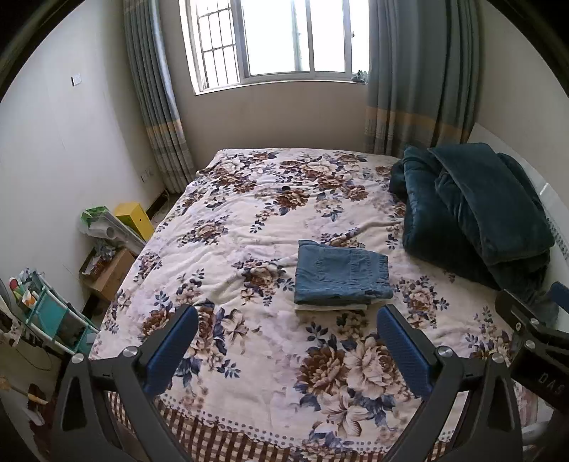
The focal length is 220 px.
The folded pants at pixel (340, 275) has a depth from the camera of 0.670m.
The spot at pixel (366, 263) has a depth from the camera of 0.711m.
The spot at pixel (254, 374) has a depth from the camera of 0.505m.
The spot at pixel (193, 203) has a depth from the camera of 1.111m.
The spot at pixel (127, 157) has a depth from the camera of 1.520m.
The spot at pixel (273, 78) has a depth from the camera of 1.413m.
